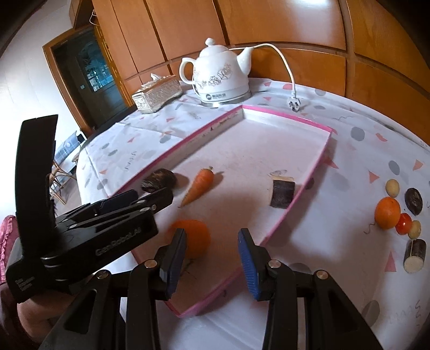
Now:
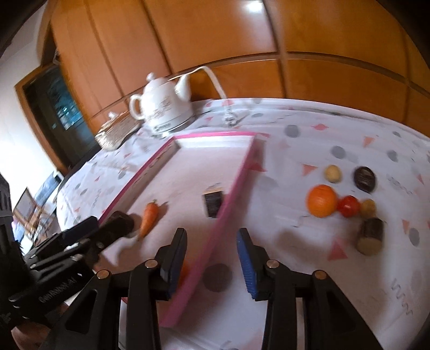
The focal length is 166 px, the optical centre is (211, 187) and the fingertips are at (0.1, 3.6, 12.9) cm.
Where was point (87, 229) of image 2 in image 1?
[128, 200]
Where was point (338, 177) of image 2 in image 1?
[397, 192]
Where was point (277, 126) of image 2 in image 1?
[342, 125]
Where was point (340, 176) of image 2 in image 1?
[398, 192]
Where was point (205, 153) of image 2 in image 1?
[273, 132]
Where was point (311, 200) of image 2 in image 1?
[382, 210]
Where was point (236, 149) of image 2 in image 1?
[309, 137]
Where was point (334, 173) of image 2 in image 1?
[395, 188]
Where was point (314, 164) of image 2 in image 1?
[376, 173]
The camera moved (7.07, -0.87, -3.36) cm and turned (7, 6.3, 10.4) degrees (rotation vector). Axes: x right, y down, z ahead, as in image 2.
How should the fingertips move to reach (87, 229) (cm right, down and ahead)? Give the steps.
Same point in image 1: (128, 200)
Lens distortion: too large to triangulate
Estimated depth ≈ 15.5 cm
Right of the camera ≈ -15.0 cm
Down from the camera ≈ 5.0 cm
Offset = (right, down, depth) − fingertips = (-15.0, 5.0, 15.5) − (0.1, 3.6, 12.9) = (-15.1, 1.4, 2.6) cm
Would closing now pinch that exact spot? no
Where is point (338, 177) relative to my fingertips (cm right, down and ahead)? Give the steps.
Same point in image 1: (397, 192)
Lens distortion: too large to triangulate
Estimated depth ≈ 18.0 cm
Right of the camera ≈ 17.8 cm
Down from the camera ≈ -1.5 cm
Offset = (right, down, depth) − fingertips = (17.8, -1.5, 18.0) − (0.1, 3.6, 12.9) = (17.7, -5.1, 5.1) cm
Would closing now pinch that exact spot? no
